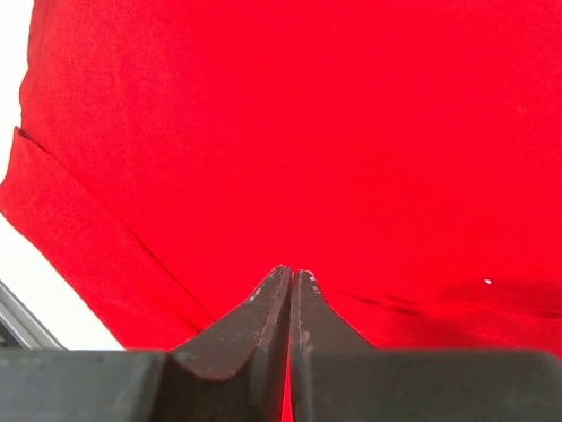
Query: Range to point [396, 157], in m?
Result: Approximately 0.225 meters.
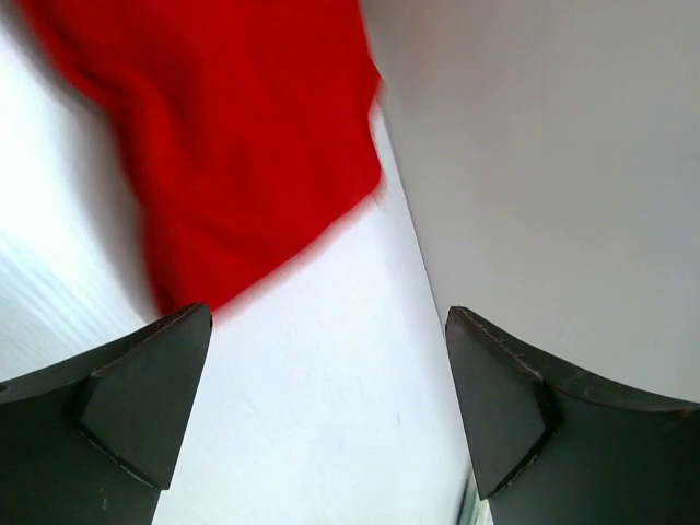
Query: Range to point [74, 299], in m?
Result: Approximately 0.190 meters.
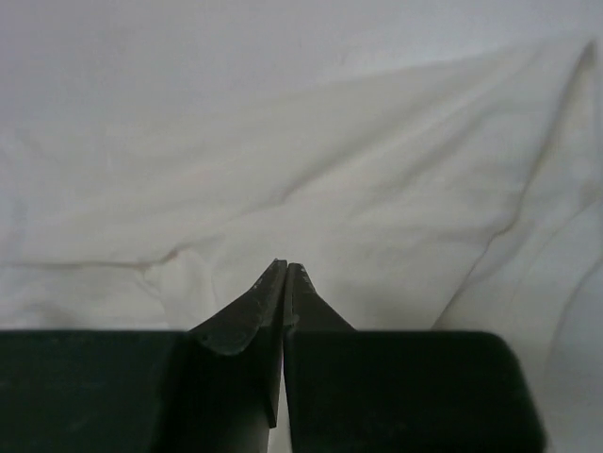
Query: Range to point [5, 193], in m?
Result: Approximately 0.378 meters.
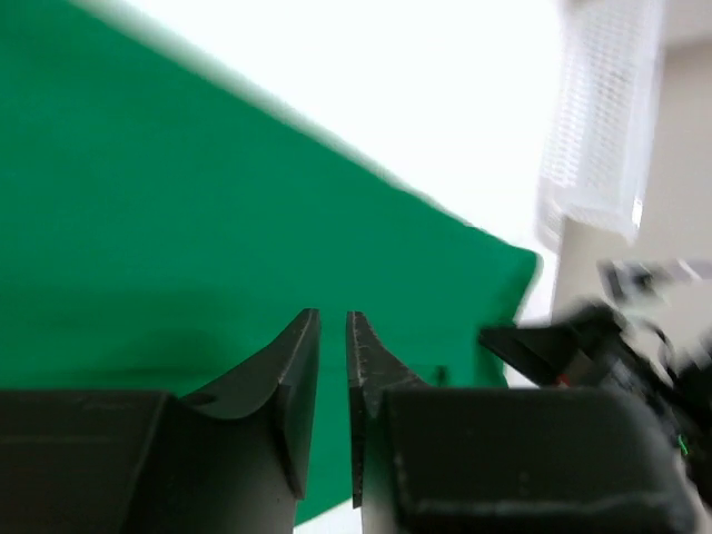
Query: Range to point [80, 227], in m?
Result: Approximately 0.138 meters.
